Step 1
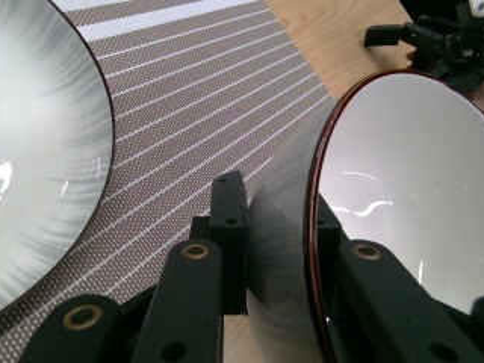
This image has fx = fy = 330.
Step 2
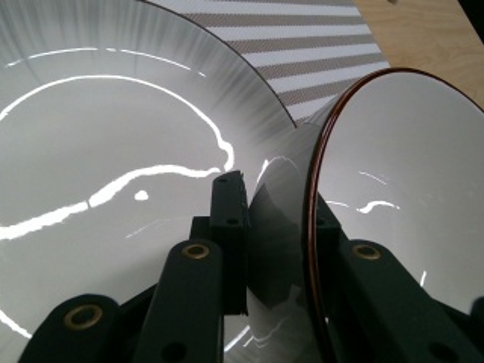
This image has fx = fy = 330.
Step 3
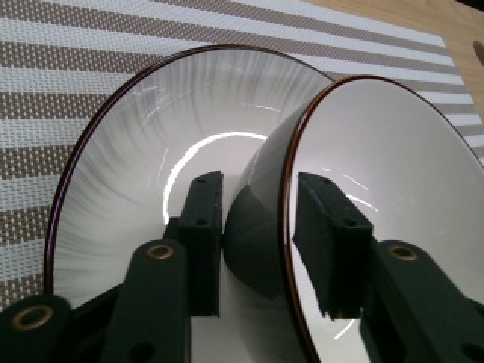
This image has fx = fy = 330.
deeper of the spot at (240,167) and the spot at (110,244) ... The spot at (240,167).
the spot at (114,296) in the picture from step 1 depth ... 6 inches.
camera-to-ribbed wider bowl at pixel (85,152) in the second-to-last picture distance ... 6 inches.
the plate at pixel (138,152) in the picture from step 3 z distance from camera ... 5 inches.
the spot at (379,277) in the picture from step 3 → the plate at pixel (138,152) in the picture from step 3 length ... 4 inches.
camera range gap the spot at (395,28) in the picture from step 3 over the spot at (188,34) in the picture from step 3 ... 5 inches.
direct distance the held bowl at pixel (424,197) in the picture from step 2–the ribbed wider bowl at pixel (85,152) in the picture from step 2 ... 6 inches.
